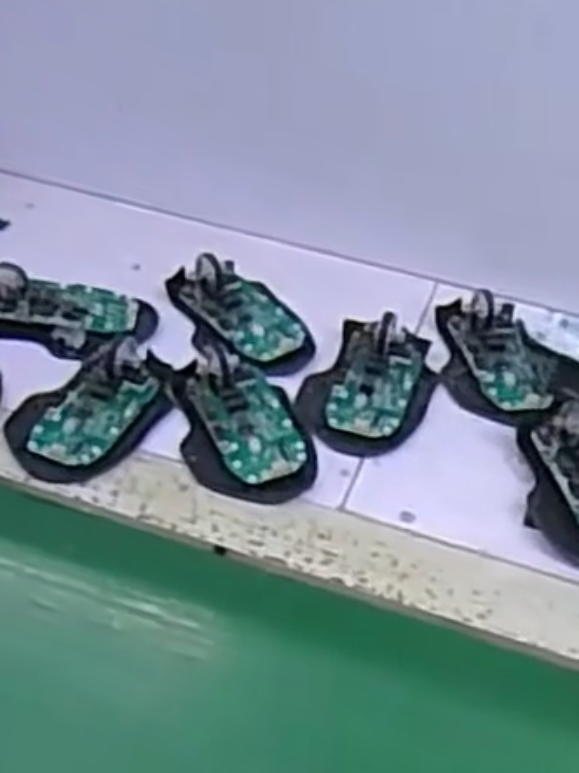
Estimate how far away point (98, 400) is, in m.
0.636
